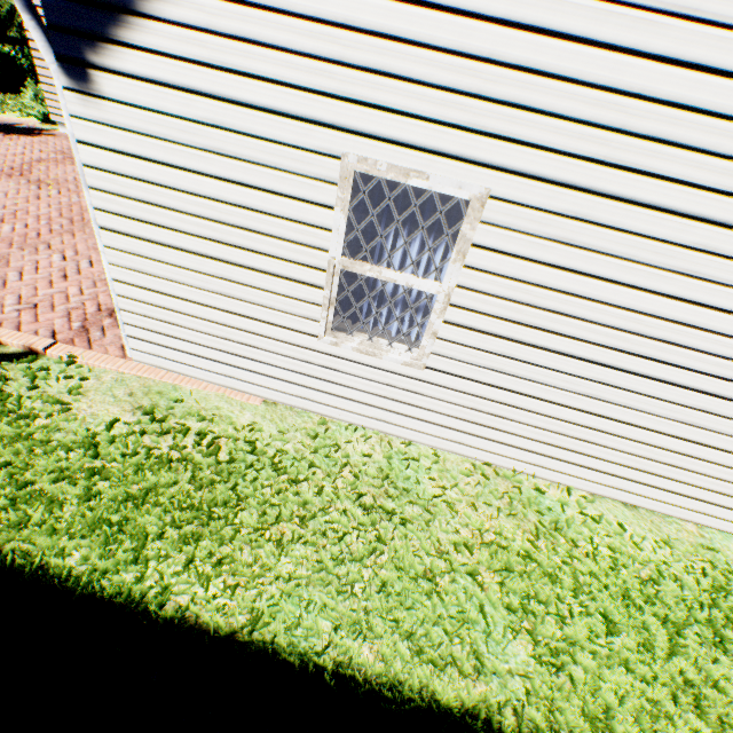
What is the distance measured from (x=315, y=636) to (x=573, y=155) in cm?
343

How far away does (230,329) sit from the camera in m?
3.61

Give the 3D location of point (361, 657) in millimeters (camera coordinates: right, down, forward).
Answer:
(-32, 1794, 2256)

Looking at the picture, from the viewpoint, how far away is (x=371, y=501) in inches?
131

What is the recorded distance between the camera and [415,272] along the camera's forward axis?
3.25 metres

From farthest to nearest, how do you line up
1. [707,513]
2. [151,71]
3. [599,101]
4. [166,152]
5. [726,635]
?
1. [707,513]
2. [726,635]
3. [166,152]
4. [151,71]
5. [599,101]

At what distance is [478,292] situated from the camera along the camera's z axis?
2883 mm

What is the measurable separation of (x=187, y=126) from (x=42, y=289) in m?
4.10

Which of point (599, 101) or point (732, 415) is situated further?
point (732, 415)

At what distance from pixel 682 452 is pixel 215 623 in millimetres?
4077

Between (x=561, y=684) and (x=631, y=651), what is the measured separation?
28.9 inches

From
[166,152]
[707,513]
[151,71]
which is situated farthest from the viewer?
[707,513]

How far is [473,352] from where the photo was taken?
320 centimetres

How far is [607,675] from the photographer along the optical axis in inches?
98.8

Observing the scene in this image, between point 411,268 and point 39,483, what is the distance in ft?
11.4

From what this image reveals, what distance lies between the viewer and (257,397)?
408cm

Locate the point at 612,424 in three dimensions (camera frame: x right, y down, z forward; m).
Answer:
(2.24, 0.53, 3.35)

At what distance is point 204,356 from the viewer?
12.8 feet

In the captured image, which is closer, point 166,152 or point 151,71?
point 151,71

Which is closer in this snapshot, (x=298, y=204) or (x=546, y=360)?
(x=298, y=204)

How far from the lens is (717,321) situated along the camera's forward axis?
264 cm

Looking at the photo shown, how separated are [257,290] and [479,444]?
269cm

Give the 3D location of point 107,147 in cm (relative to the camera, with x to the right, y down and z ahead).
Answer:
(-199, -168, 281)
